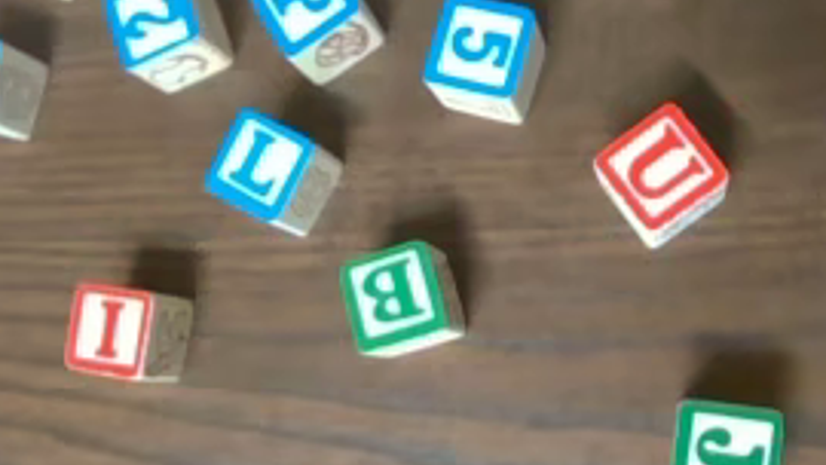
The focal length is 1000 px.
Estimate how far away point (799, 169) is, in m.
0.318
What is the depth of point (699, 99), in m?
0.327
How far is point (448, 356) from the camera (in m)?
0.341
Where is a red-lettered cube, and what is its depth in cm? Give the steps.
Position in the image: (662, 172)
Endpoints: (629, 131), (696, 218)
Apparent span = sqrt((696 - 629)**2 + (218 - 131)**2) = 110 px
Actual span ~ 3.3 cm
Depth = focal length * actual span / apparent span = 1000 * 3.3 / 110 = 30.0 cm
